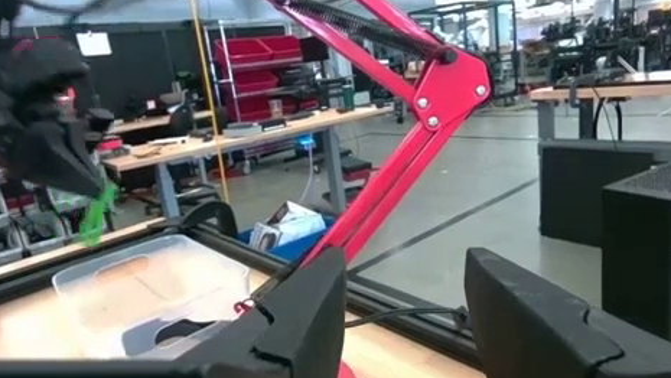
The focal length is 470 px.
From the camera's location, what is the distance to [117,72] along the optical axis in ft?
13.958

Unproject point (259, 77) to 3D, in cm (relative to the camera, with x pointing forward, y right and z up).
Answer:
(461.0, -74.6, 110.2)

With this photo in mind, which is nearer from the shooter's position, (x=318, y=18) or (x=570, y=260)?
(x=318, y=18)

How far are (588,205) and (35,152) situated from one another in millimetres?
2558

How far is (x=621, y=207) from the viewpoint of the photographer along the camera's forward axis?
1553mm

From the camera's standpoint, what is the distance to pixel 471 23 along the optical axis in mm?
5015

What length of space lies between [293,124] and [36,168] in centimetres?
238.1

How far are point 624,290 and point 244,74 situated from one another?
12.466ft

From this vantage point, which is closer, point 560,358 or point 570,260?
point 560,358

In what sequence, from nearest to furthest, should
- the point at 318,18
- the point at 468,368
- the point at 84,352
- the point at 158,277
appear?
the point at 318,18
the point at 468,368
the point at 84,352
the point at 158,277

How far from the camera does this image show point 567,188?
96.82 inches

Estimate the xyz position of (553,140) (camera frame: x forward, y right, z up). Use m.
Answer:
(2.535, 1.221, 0.271)

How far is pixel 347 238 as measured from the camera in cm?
30.6

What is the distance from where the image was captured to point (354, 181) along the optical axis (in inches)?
139.76

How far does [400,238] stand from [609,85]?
4.686 feet

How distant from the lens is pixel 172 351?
451mm

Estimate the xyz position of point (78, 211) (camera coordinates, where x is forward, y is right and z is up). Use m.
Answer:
(2.146, -1.157, -0.100)

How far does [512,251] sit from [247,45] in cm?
326.1

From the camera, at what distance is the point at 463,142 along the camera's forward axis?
17.356ft

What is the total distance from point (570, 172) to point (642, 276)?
38.45 inches

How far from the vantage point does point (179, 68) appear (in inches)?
183.46

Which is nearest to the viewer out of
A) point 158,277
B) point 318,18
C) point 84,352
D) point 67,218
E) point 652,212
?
point 318,18
